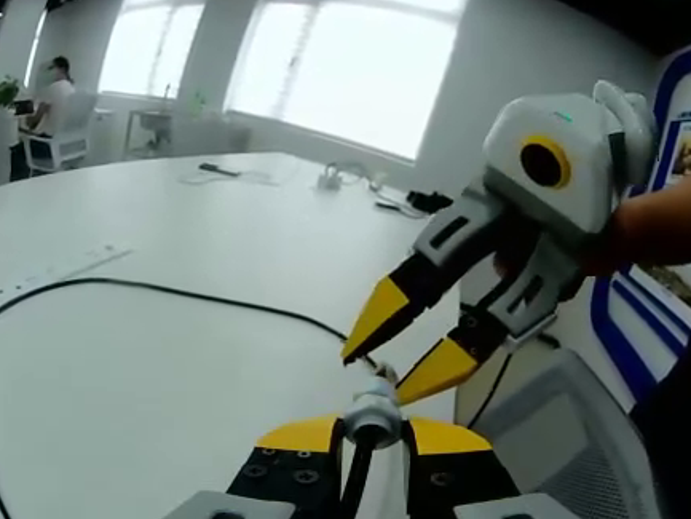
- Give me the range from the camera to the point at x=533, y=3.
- 162.6 cm
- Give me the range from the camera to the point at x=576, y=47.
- 160.1 cm
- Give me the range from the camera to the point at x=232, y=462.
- 24.7 cm
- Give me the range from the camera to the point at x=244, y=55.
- 256.1 cm
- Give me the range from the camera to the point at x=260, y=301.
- 50.4 cm
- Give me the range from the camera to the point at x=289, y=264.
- 65.2 cm
